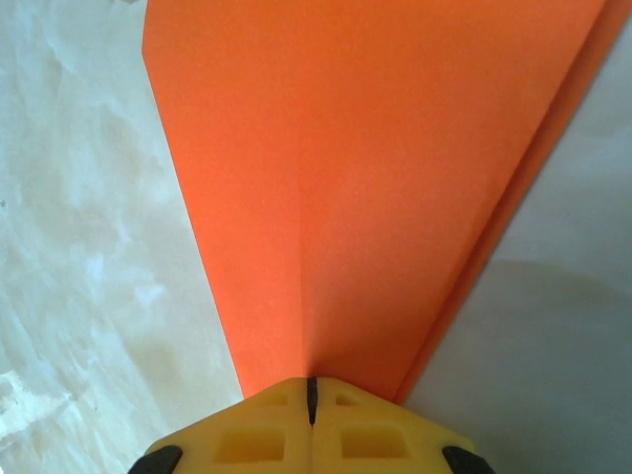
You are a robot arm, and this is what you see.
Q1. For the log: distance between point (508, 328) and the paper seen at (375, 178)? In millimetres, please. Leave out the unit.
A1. 34

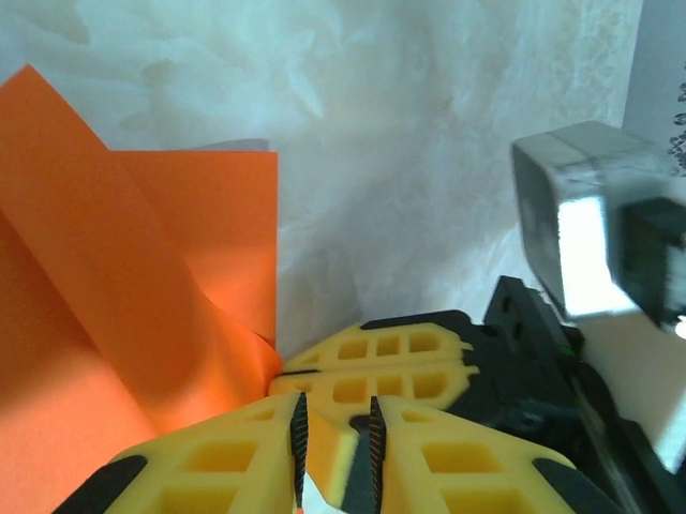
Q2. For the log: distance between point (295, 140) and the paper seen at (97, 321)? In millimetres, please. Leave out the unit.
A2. 76

